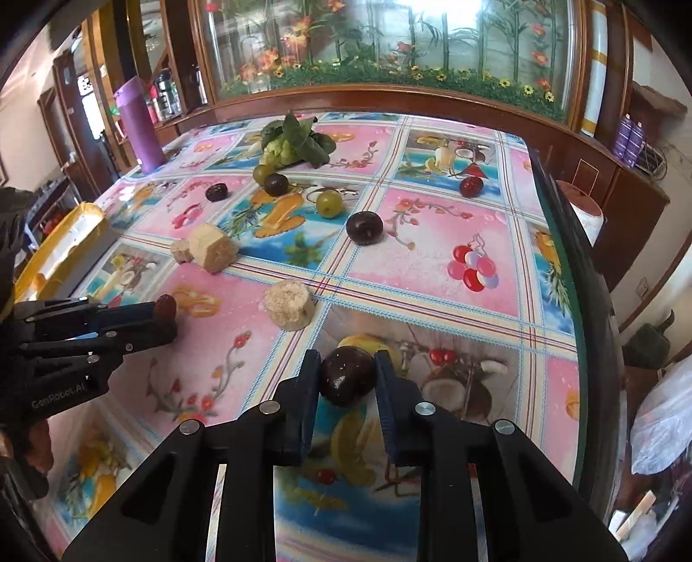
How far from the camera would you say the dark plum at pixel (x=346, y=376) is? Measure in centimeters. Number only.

10.7

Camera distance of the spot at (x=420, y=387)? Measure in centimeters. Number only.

13.0

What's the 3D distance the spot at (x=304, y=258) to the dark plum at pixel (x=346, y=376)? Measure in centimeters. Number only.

11.2

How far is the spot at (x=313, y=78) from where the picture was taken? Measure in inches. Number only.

37.2

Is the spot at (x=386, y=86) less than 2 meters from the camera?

Yes

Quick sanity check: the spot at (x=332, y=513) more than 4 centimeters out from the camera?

Yes

